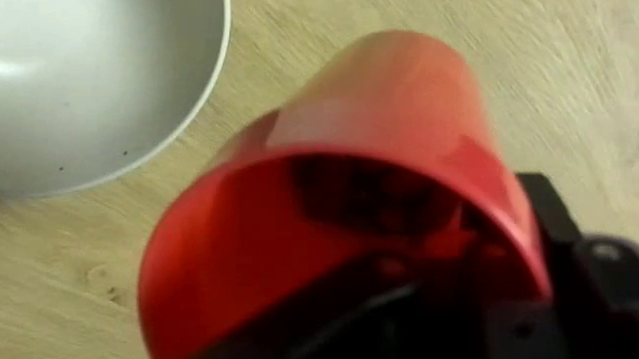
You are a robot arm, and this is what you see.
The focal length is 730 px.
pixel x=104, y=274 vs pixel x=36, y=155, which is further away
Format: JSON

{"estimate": "pixel x=104, y=274"}

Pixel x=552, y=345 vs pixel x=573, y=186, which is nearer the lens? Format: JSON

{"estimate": "pixel x=552, y=345"}

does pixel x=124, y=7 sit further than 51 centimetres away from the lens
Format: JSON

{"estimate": false}

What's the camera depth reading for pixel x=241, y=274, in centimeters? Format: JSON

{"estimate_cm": 16.7}

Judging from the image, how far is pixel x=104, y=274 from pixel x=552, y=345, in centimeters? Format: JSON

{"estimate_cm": 35.8}

